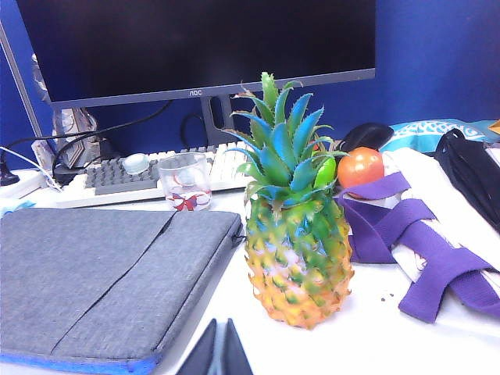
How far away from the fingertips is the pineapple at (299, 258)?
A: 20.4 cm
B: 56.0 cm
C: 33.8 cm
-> A: 20.4 cm
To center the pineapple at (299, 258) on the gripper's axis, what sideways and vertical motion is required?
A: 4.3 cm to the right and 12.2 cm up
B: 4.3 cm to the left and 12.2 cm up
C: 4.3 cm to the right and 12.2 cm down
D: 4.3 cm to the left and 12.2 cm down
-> C: 4.3 cm to the right and 12.2 cm down
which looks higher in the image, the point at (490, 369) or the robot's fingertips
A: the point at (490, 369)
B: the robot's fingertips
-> B: the robot's fingertips
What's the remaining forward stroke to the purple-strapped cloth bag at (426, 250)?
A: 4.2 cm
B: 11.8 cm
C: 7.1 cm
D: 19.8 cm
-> D: 19.8 cm
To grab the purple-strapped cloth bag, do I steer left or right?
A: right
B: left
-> A: right
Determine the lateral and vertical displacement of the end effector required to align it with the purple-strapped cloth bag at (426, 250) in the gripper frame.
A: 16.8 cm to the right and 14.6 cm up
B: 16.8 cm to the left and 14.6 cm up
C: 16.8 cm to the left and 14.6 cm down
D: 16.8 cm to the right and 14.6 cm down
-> D: 16.8 cm to the right and 14.6 cm down
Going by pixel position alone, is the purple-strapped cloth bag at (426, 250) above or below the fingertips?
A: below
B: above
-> B: above
